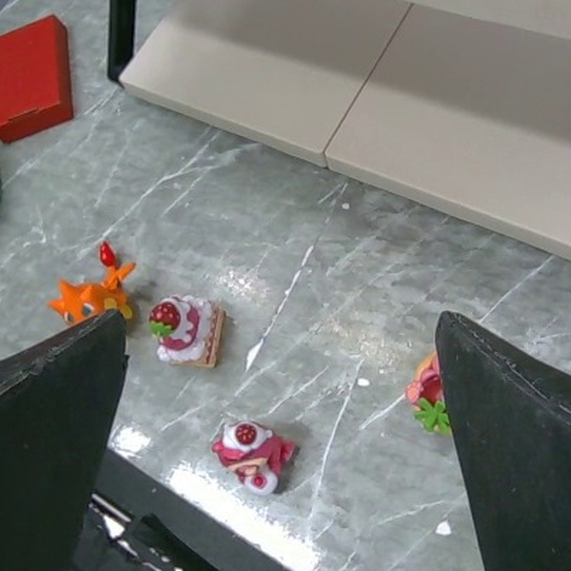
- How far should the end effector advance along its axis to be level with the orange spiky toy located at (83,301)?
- Close to 0.161 metres.
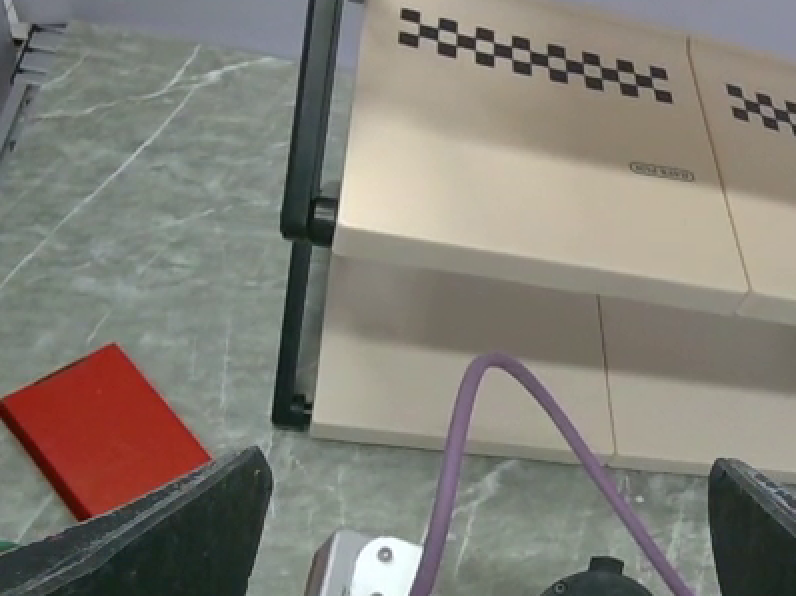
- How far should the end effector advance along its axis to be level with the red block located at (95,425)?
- Close to 0.212 metres.
